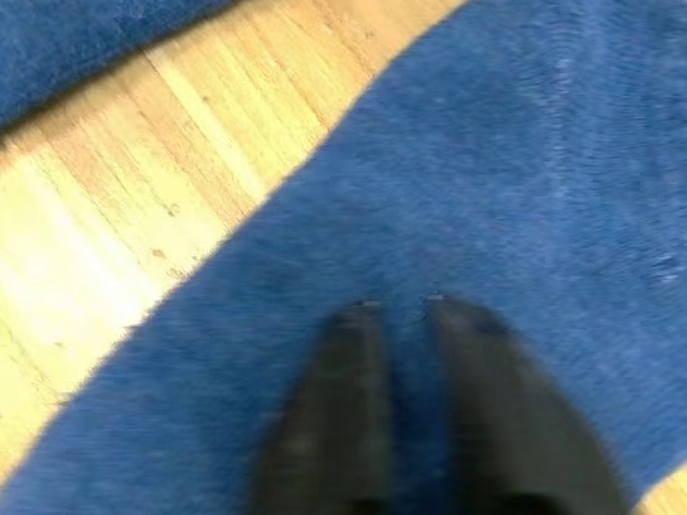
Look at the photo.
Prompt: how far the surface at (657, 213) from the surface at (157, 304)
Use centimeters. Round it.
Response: 10 centimetres.

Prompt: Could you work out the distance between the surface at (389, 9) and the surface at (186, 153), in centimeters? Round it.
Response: 6 centimetres.

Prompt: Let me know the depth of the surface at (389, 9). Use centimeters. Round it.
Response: 13 centimetres.

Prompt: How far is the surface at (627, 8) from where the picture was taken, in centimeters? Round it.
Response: 12 centimetres.

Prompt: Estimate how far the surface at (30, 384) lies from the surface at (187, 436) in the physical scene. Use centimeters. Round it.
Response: 3 centimetres.

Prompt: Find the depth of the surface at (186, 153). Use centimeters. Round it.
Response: 12 centimetres.

